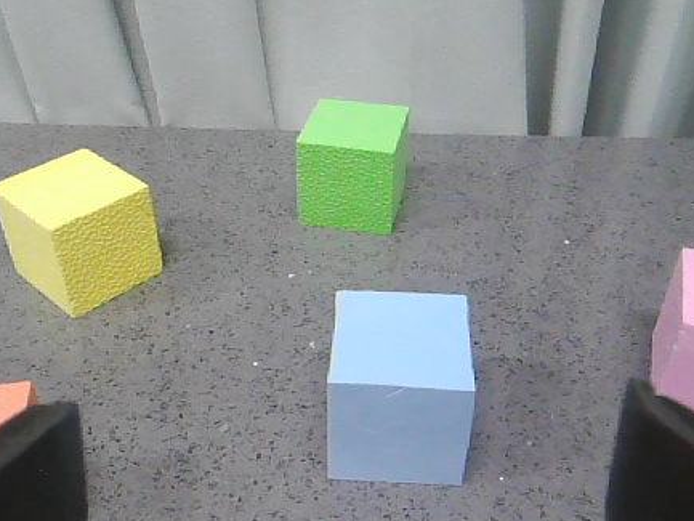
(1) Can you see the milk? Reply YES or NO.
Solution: NO
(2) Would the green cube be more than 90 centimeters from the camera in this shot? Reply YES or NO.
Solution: NO
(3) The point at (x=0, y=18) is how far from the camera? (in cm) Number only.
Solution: 57.9
